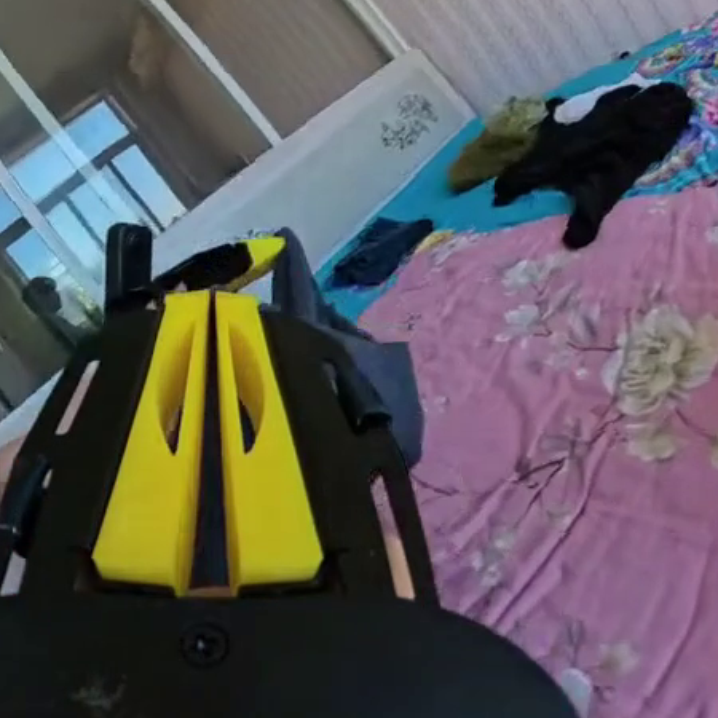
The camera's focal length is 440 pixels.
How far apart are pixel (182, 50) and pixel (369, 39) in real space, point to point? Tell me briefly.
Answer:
Around 1.07m.
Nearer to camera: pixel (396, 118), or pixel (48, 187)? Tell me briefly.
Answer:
Pixel (48, 187) sits closer.
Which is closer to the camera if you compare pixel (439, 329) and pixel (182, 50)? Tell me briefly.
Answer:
Pixel (439, 329) is nearer.
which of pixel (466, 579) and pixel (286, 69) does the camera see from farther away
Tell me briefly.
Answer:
Pixel (286, 69), by depth.
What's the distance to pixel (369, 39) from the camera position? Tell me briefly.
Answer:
Roughly 2.07m.
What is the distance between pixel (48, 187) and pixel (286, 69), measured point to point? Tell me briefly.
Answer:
I'd say 1.27m.
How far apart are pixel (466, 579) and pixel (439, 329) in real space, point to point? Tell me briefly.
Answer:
I get 0.56m.
